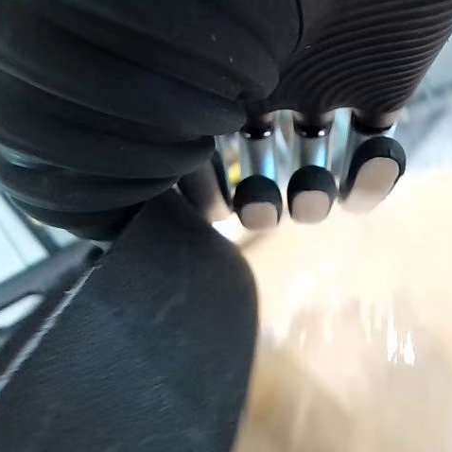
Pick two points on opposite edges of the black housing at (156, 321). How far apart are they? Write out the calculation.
True span ≈ 6.1 cm
Endpoints: (25, 321), (256, 321)
Span in pixels = 256 - 25 = 231 px
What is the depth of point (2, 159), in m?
0.054
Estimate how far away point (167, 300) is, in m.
0.076
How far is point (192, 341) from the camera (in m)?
0.079
